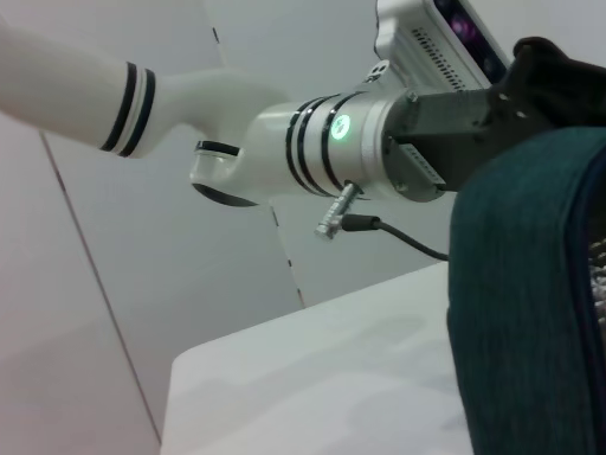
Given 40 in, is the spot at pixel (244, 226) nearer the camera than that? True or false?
false
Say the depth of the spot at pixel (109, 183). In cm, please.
Looks like 145 cm.
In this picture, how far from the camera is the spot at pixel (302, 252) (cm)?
Somewhere near 151 cm.
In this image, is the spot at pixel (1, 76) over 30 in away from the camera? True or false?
false
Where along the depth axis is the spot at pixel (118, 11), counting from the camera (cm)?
Roughly 138 cm from the viewpoint.
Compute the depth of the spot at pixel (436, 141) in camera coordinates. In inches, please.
I'd estimate 13 in.
